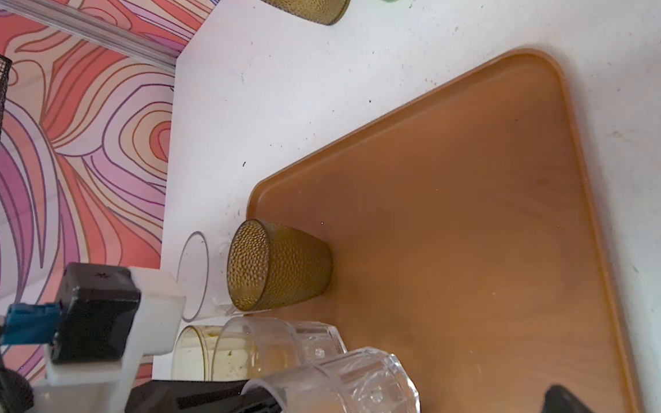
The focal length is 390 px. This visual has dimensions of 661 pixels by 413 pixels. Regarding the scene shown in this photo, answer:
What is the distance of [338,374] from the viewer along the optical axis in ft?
0.780

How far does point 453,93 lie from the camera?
289 mm

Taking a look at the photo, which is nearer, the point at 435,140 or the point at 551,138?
the point at 551,138

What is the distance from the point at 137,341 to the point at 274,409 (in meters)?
0.107

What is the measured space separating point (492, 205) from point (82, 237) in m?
0.752

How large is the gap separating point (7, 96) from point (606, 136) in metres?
0.906

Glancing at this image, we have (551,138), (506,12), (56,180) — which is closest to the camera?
(551,138)

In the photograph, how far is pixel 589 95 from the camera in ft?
0.719

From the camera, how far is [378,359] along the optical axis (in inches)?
10.30

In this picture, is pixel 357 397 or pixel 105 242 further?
pixel 105 242

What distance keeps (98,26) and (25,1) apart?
11.7 cm

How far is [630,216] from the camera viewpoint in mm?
198

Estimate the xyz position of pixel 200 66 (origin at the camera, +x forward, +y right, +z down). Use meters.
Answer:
(0.747, -0.247, -0.253)

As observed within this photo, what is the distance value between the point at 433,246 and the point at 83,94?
799 mm

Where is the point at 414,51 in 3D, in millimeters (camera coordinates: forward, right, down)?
(333, 75, -129)

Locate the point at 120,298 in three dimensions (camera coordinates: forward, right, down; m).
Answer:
(0.168, -0.086, 0.035)

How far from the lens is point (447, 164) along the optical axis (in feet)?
0.945

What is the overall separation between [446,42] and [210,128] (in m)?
0.466

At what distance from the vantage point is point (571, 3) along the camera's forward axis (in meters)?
0.233

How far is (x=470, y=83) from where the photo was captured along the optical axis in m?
0.278

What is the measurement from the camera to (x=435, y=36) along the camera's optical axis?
316 millimetres

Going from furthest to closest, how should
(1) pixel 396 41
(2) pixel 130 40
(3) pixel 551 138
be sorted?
(2) pixel 130 40, (1) pixel 396 41, (3) pixel 551 138

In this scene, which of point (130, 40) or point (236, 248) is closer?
point (236, 248)
